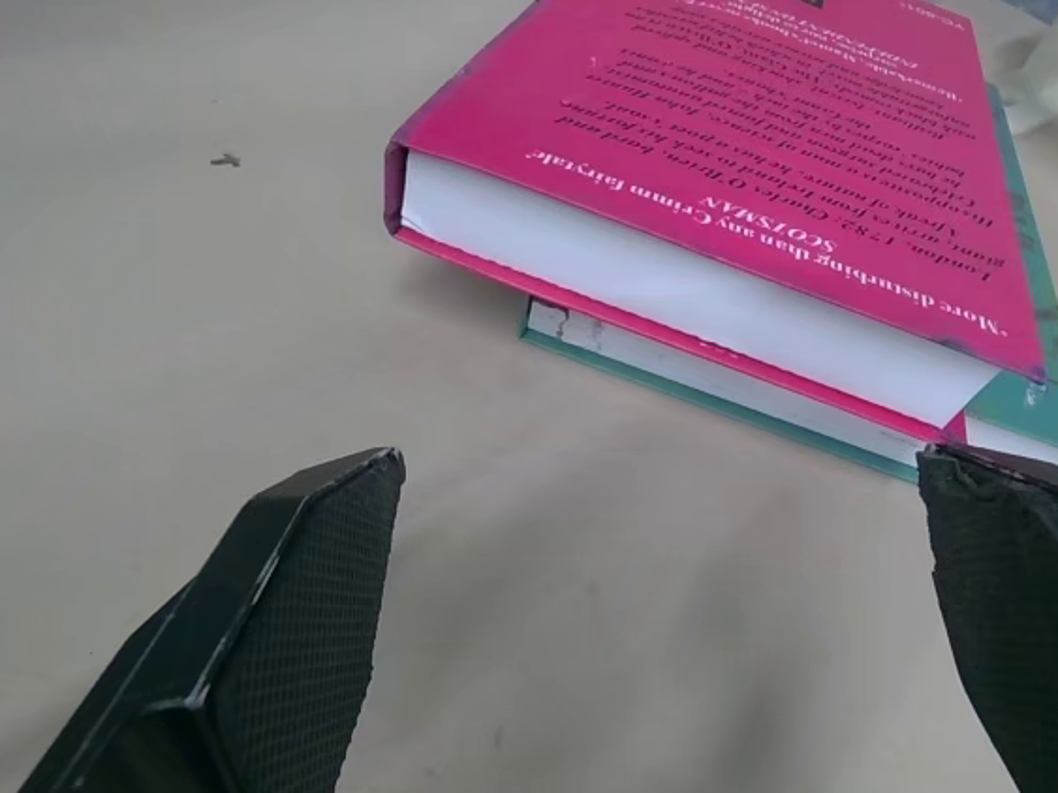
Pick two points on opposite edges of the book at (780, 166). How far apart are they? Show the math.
Real size ≈ 15.6 cm
Endpoints: (479, 55), (1020, 255)
Apparent size = sqrt((1020 - 479)^2 + (255 - 55)^2) = 577 px
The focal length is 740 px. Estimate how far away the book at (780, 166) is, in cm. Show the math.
Distance = focal length * real size / apparent size = 740 * 15.6 / 577 = 20.0 cm
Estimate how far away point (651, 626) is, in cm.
15.8
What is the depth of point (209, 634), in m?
0.061
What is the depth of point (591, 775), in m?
0.135
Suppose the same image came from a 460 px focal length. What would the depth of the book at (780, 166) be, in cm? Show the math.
Distance = focal length * real size / apparent size = 460 * 15.6 / 577 = 12.4 cm
